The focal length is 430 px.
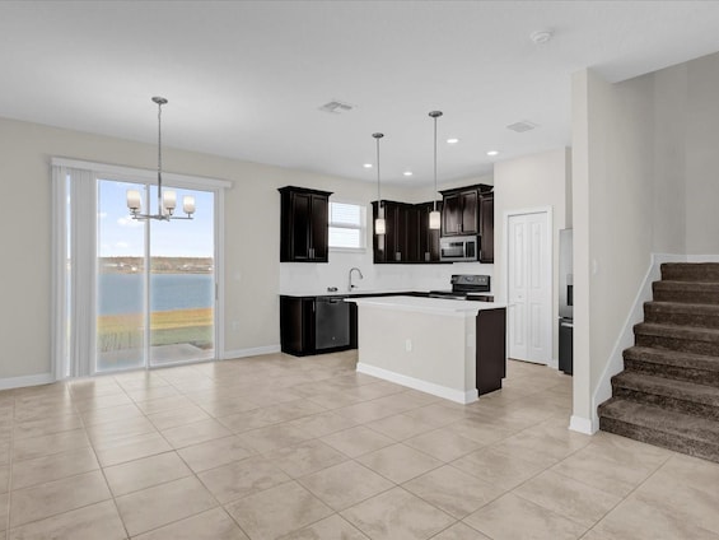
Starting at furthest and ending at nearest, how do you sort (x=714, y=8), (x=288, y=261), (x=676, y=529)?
1. (x=288, y=261)
2. (x=714, y=8)
3. (x=676, y=529)

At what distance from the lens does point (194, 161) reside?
233 inches

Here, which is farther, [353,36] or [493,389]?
[493,389]

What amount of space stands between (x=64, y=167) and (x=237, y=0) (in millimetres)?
3569

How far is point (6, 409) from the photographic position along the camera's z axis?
13.0 ft

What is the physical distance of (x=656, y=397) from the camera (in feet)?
11.4

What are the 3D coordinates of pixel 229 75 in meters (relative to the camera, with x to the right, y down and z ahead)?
(-1.08, -1.61, 3.59)

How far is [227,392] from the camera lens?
4.49 m

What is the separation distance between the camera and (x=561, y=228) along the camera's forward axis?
560 cm

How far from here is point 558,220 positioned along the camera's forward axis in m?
5.66

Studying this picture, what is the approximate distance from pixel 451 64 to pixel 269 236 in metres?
4.00

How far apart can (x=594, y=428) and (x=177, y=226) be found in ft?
17.4

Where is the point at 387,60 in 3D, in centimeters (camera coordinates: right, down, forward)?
(22, -162, 332)

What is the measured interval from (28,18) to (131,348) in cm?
384

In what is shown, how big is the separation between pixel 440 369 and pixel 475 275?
10.7 feet

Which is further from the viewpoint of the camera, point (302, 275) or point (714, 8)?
point (302, 275)

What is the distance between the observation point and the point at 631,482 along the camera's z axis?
102 inches

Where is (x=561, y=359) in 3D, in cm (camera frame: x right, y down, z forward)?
(252, 112, 534)

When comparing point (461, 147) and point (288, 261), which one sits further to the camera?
point (288, 261)

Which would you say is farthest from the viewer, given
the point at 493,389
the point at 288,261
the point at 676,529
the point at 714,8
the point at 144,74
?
the point at 288,261

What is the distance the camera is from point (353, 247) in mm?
7735

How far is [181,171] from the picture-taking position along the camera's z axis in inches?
229

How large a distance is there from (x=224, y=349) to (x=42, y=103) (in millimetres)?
3539
